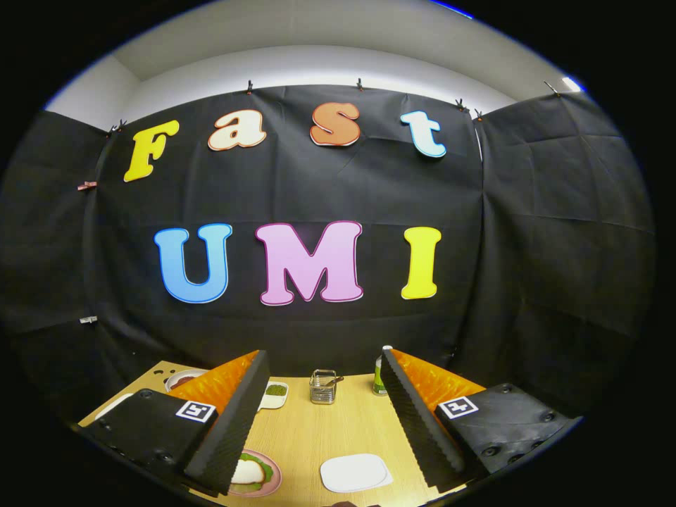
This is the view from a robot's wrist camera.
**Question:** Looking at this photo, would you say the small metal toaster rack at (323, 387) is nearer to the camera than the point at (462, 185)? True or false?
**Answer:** True.

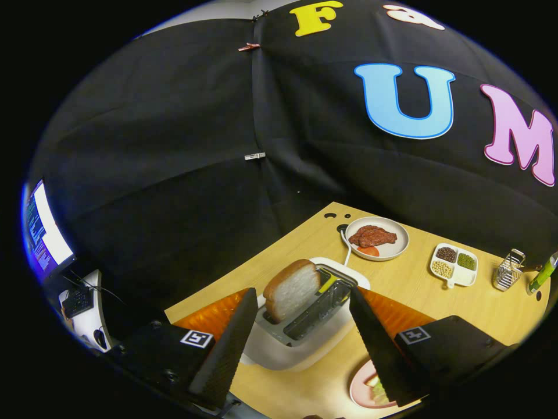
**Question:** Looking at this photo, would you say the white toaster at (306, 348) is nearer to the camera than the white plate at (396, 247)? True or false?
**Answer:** True.

